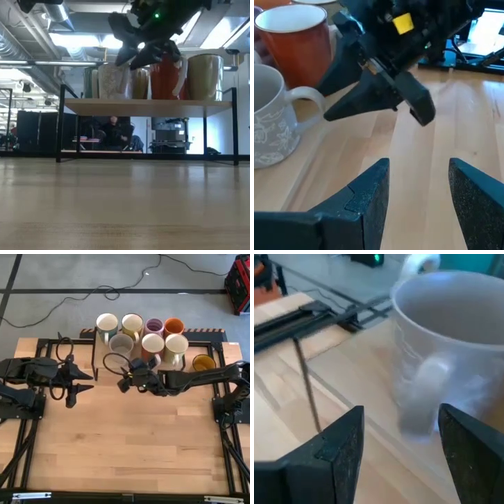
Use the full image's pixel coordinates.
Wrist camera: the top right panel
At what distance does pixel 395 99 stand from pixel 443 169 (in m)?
0.26

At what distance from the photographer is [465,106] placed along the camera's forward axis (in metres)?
0.57

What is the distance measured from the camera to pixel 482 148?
0.48m

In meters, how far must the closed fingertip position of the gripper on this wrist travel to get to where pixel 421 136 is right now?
0.41

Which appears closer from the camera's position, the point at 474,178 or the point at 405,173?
the point at 474,178

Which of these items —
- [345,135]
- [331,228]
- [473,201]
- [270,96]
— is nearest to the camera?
[331,228]

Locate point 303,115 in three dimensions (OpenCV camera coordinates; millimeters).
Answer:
(-117, -15, 362)

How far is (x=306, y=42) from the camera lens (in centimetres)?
29.2

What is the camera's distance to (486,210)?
0.07 m

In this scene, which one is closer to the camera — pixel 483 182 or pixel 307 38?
pixel 483 182

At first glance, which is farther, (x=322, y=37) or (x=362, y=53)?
(x=322, y=37)

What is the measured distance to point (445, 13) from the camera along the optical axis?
21.5 cm

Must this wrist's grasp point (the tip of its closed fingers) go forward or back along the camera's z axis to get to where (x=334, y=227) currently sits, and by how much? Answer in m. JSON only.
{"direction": "back", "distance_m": 0.069}

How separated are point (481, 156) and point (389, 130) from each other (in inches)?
8.41

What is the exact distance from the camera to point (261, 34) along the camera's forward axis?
0.29 metres

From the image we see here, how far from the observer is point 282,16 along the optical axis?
0.32m

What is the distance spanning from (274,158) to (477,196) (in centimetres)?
28.6

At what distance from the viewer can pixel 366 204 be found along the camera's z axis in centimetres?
6.2

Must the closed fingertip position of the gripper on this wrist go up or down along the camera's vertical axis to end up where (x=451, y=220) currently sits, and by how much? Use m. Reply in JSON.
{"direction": "down", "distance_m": 0.148}

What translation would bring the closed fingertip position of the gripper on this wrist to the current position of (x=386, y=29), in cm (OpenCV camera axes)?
(-1.2, -11.5, 11.5)

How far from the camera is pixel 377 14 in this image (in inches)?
8.35

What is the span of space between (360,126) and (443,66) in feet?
1.08

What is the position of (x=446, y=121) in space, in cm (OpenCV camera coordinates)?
(16.7, -0.9, 54.1)

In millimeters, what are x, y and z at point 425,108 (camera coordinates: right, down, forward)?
(44, -15, 210)

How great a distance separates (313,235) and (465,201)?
0.06 metres

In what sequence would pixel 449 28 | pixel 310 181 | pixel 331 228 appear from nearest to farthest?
pixel 331 228, pixel 449 28, pixel 310 181

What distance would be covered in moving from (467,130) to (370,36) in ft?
1.20
